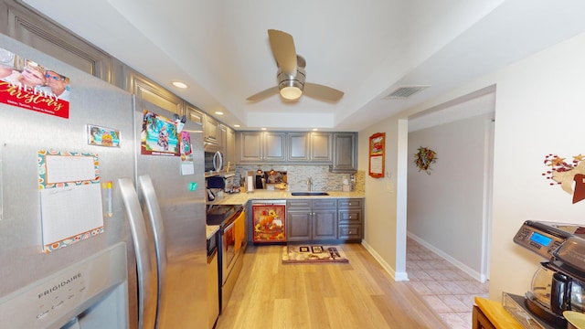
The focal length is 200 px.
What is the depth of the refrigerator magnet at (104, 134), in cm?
59.0
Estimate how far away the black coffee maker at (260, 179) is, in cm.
387.1
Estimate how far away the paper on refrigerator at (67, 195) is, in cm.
48.9
